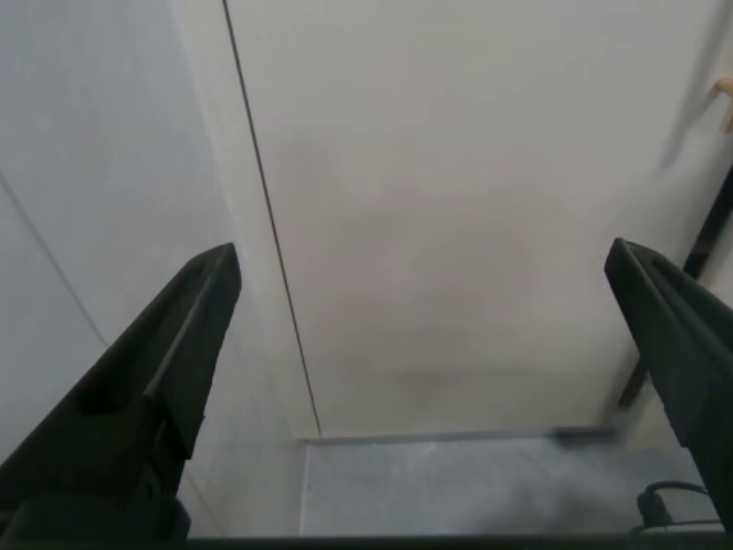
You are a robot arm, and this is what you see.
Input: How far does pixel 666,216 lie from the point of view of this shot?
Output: 42.0 cm
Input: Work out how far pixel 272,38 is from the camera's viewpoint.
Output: 31.4 cm
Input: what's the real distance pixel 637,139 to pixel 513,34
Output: 13.4 cm
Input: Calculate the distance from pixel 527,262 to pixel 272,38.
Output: 28.2 cm
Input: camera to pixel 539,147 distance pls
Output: 37.1 cm
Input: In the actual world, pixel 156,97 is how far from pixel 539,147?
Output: 26.4 cm
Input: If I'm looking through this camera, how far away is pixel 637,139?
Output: 36.9 cm
